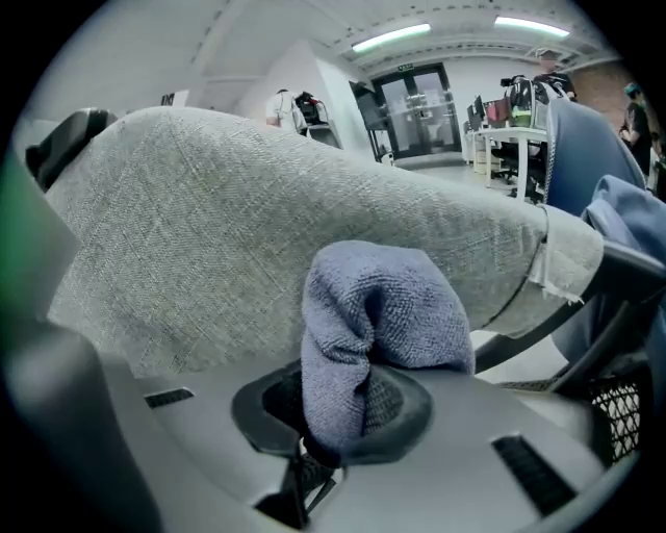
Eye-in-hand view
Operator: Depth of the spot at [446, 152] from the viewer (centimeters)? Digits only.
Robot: 306.6
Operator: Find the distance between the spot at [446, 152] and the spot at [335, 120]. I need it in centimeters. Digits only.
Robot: 324.9
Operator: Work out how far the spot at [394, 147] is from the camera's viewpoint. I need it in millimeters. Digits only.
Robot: 3671
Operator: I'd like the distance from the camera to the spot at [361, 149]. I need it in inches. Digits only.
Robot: 94.7
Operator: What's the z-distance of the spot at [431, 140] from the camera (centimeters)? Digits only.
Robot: 307.8
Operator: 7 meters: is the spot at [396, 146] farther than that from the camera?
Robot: Nope
